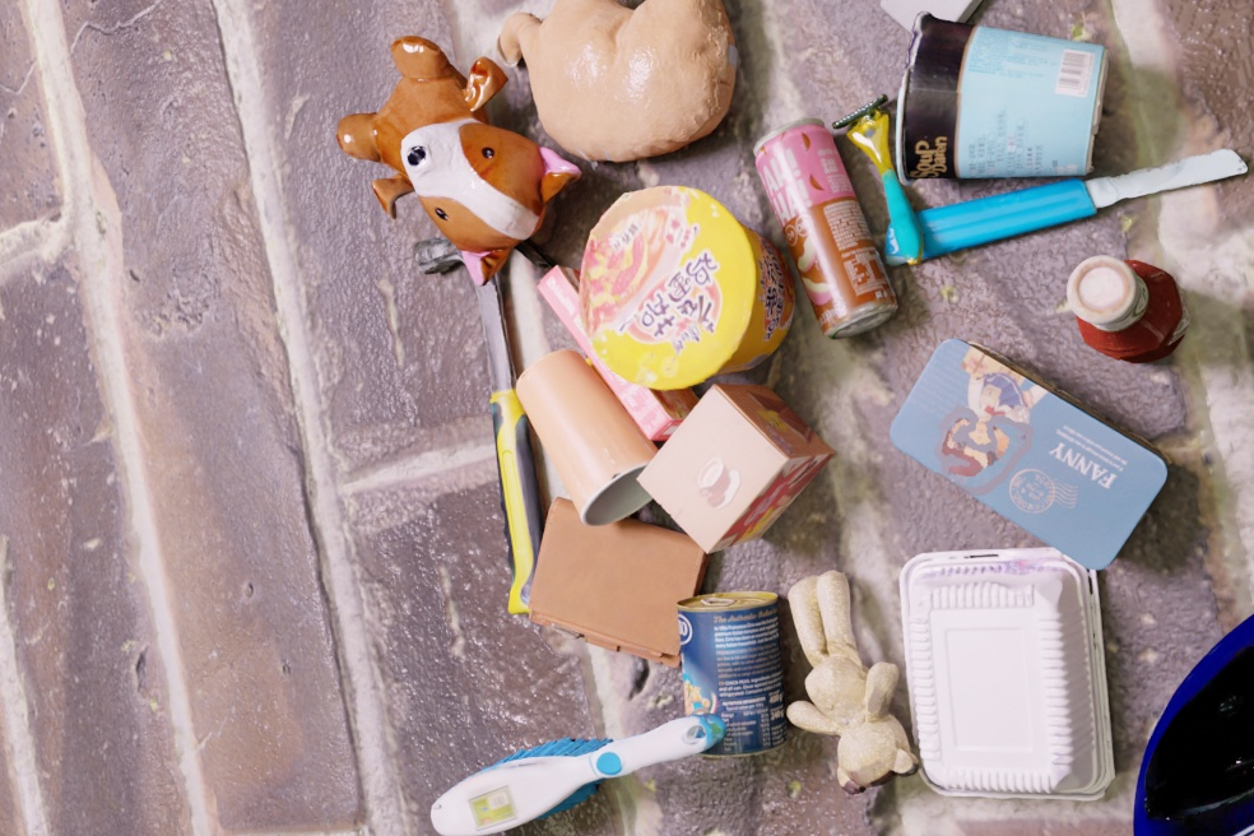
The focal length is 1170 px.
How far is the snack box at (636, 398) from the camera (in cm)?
88.5
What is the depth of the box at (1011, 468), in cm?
76.8
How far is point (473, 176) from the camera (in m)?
0.84
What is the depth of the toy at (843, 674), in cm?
83.1
